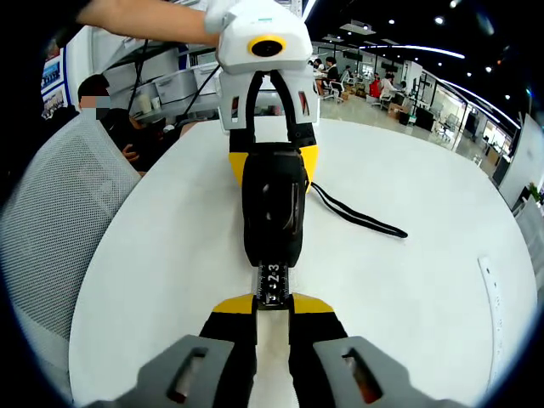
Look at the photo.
Range to the point at [325, 83], in centimetres? Round it. Number only.
330
Give me the direct distance from the point at [294, 106] to the point at [410, 227]. (Unit: centimetres) Round it. Number only.
20
Compute the depth of the point at [294, 106] in camera coordinates. (Unit: centimetres) Round it. Number only.
14
Measure how much further back the point at [410, 227] is relative to the point at [416, 279]. (Unit: centimetres) Round it. Number only.
5
camera to the point at [390, 144] distance pls
(Unit: centimetres) Round it. Number only.
35
distance from the point at [416, 279] to the point at [132, 191], in centimetres? Round it. Number only.
42
What distance separates the point at [132, 191] from the camera, in centimetres? Round it. Number only.
24
Distance, the point at [163, 173] to the point at [325, 83], in centimetres? Round it. Number only.
440
